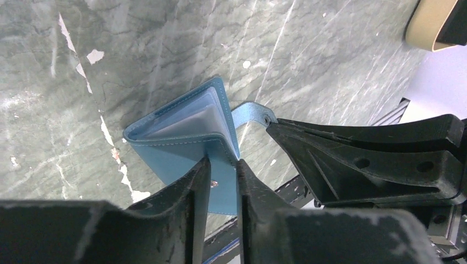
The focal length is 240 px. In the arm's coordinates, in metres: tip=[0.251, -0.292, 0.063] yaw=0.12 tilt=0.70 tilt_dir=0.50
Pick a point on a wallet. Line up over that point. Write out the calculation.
Wallet: at (185, 132)
Where the gripper would land: (219, 158)
Error right in the picture: about -0.010 m
Error up in the picture: about 0.009 m
Picture right, in the arm's axes = (cos(yaw), sin(yaw)) = (cos(0.12), sin(0.12)) = (0.993, 0.120)
Picture up, in the arm's axes = (-sin(yaw), cos(yaw)) = (-0.120, 0.993)
Move = error right * picture right + error up * picture up = -0.010 * (0.993, 0.120) + 0.009 * (-0.120, 0.993) = (-0.011, 0.008) m
Target = tip + move = (0.251, -0.292) + (-0.011, 0.008) = (0.240, -0.284) m
Length of the move = sqrt((-0.011)^2 + 0.008^2) = 0.014 m
Lined up before moving (within 0.02 m)? 0.014 < 0.02, so yes
